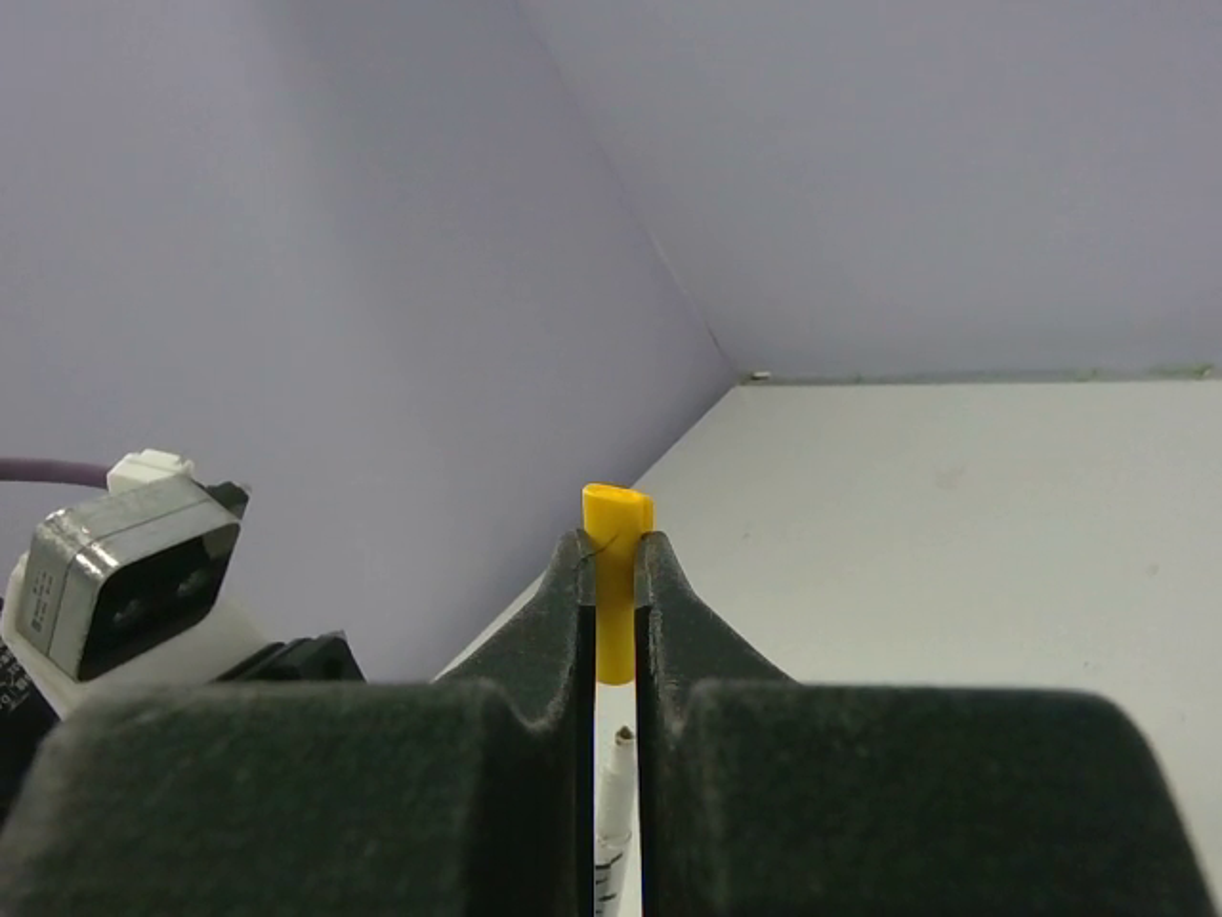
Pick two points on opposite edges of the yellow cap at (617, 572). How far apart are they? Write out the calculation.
Actual span ≈ 3.7 cm
Edges: (617, 488), (617, 682)
Apparent span = 682 - 488 = 194 px
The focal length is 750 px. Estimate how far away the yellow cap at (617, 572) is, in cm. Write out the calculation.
Depth = focal length · actual span / apparent span = 750 · 3.7 / 194 = 14.3 cm
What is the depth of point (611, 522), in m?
0.143
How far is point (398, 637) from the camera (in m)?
0.771
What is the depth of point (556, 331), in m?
0.833
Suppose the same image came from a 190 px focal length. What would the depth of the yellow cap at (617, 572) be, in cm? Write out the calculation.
Depth = focal length · actual span / apparent span = 190 · 3.7 / 194 = 3.6 cm
